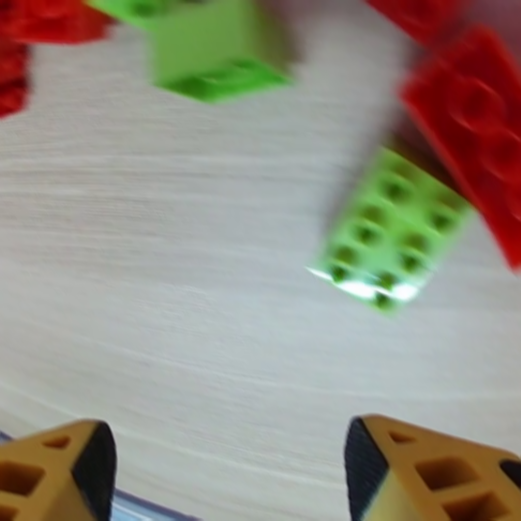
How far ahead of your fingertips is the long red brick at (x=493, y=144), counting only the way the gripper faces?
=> about 41 millimeters
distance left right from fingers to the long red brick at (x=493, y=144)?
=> right by 68 millimeters
